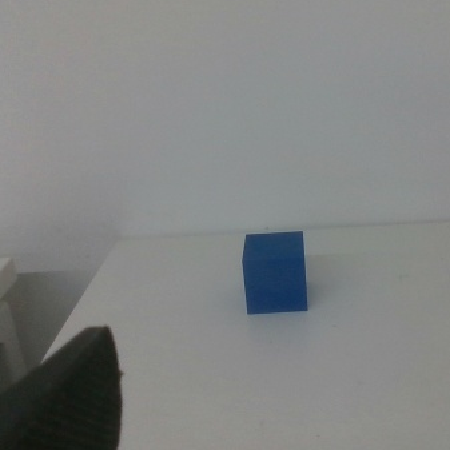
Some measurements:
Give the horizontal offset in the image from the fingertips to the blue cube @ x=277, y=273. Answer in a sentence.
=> Relative to the jaws, the side-to-side position of the blue cube @ x=277, y=273 is 12 mm to the left.
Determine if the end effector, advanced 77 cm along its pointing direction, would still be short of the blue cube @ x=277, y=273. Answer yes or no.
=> no
